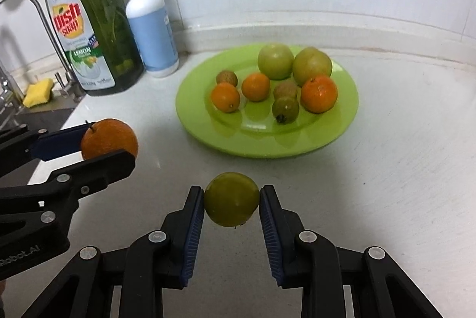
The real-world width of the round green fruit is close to 3 centimetres.
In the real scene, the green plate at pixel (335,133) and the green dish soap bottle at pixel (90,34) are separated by 34 centimetres, point to point.
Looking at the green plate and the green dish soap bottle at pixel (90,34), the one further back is the green dish soap bottle.
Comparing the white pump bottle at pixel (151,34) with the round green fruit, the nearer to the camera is the round green fruit.
